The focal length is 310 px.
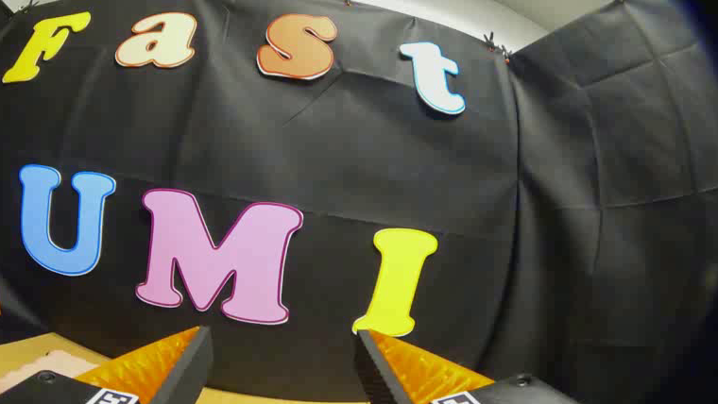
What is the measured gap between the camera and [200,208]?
1.888 ft

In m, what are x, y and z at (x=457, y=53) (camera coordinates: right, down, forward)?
(0.349, -0.526, 0.834)

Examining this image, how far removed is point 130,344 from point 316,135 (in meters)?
0.78

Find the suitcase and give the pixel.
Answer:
(70, 363)

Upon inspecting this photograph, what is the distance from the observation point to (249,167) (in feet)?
2.00

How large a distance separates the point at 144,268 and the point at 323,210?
0.44 meters

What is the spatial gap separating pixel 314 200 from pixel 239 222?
16.8 cm

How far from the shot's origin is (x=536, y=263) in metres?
0.73

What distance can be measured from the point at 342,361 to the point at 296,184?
0.50 meters

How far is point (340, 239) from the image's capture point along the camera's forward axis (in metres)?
0.65

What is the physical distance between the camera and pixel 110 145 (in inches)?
20.34

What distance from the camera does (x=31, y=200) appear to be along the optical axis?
0.42m

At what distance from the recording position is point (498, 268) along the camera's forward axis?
0.77 m

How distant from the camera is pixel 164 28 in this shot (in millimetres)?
579

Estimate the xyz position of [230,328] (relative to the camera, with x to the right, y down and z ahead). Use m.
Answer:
(-0.273, 0.330, 0.585)

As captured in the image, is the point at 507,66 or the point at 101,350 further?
the point at 507,66

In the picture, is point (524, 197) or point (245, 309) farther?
point (524, 197)

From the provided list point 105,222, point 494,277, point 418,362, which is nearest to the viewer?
point 418,362
